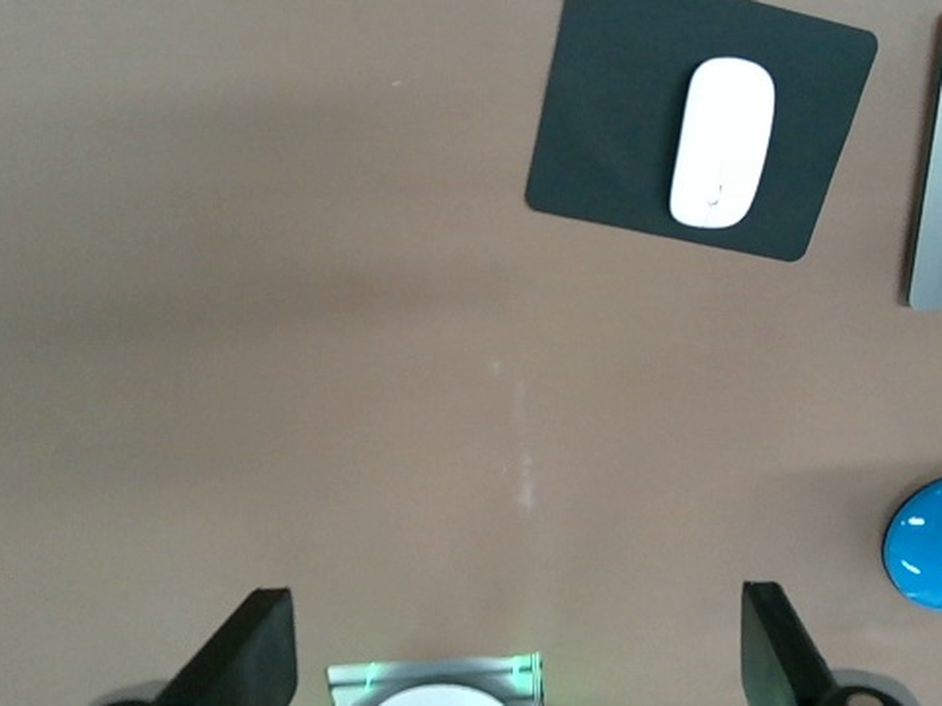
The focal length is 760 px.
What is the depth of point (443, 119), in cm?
49.2
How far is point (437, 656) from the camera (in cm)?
68.2
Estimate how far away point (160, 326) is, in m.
0.54
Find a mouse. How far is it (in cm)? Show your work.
Position in the image: (730, 100)
Opposite edges: (708, 227), (738, 58)
Apparent size = √((738 − 708)² + (227 − 58)²) = 172 px
Actual size ≈ 11.2 cm
Distance = focal length × actual size ÷ apparent size = 760 × 11.2 ÷ 172 = 49.5 cm
